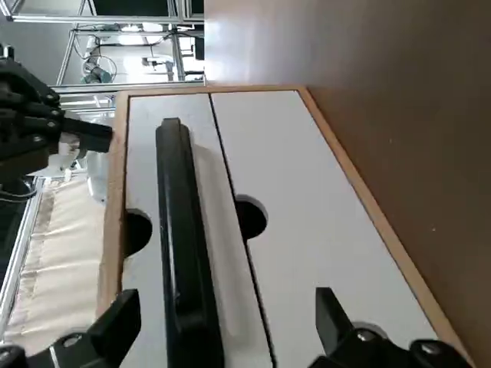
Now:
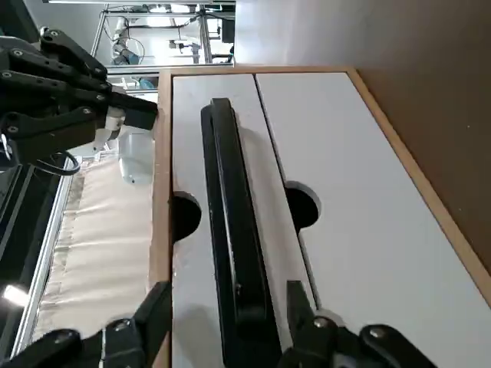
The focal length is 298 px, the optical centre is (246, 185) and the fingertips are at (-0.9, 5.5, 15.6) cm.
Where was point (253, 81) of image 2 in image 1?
[208, 101]
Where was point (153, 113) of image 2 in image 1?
[108, 136]
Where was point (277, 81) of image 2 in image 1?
[231, 100]
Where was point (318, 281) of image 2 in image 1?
[262, 287]
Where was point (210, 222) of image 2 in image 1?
[160, 236]
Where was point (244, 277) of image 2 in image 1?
[184, 285]
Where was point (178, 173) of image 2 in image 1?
[131, 191]
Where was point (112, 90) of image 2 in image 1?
[64, 116]
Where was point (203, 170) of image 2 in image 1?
[156, 187]
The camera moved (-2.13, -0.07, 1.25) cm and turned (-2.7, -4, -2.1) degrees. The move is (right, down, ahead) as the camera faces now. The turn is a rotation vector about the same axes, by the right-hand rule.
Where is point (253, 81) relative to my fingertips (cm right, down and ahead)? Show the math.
Match in image 1: (208, 101)
Lens distortion: small
With the camera's turn undone = (208, 101) rotated by (2.7, 4, 2.1) degrees = (232, 85)
Disparity in x = 232 - 253 = -21 px
Pixels from centre = 232 - 246 = -14 px
Depth = (focal length * move right - pixels from centre * move ahead) / disparity = (298 * (-2.13) - (-14) * 1.25) / (-21) = (-634.74 - (-17.5)) / (-21) = -617.24 / (-21) = 29.4 cm
Right of the camera = (x - centre x) * depth / focal length = (253 - 246) * 29.4 / 298 = 0.7 cm
Down from the camera = (y - centre y) * depth / focal length = (81 - 185) * 29.4 / 298 = -10.3 cm
From the fingertips = (right, down, depth) - fingertips = (0.7, -10.3, 29.4) - (-0.9, 5.5, 15.6) = (1.6, -15.8, 13.8) cm
Between the fingers? no
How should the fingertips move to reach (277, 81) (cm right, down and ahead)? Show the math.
Match in image 1: (231, 100)
Lens distortion: small
With the camera's turn undone = (231, 100) rotated by (2.7, 4, 2.1) degrees = (255, 85)
Disparity in x = 255 - 277 = -22 px
Pixels from centre = 255 - 246 = 9 px
Depth = (focal length * move right - pixels from centre * move ahead) / disparity = (298 * (-2.13) - 9 * 1.25) / (-22) = (-634.74 - 11.25) / (-22) = -645.99 / (-22) = 29.4 cm
Right of the camera = (x - centre x) * depth / focal length = (277 - 246) * 29.4 / 298 = 3.1 cm
Down from the camera = (y - centre y) * depth / focal length = (81 - 185) * 29.4 / 298 = -10.3 cm
From the fingertips = (right, down, depth) - fingertips = (3.1, -10.3, 29.4) - (-0.9, 5.5, 15.6) = (4.0, -15.8, 13.8) cm
Between the fingers? no
